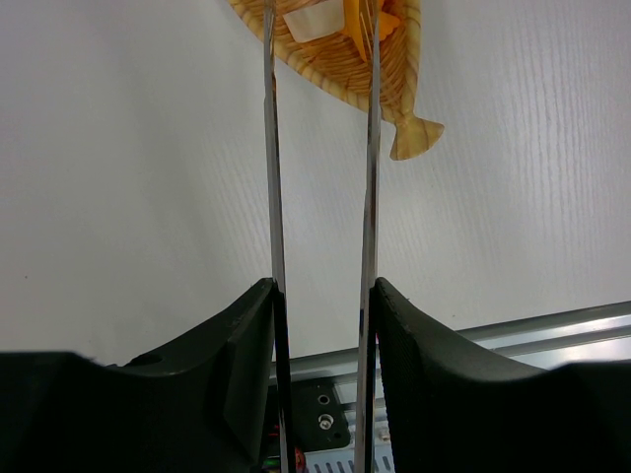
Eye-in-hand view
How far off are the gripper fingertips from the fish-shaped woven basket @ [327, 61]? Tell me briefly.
Something like 5.8 in.
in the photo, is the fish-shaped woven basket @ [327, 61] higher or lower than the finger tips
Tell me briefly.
In the photo, the fish-shaped woven basket @ [327, 61] appears higher than the finger tips.
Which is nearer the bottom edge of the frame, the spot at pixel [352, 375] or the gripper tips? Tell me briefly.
The spot at pixel [352, 375] is nearer the bottom of the frame than the gripper tips.
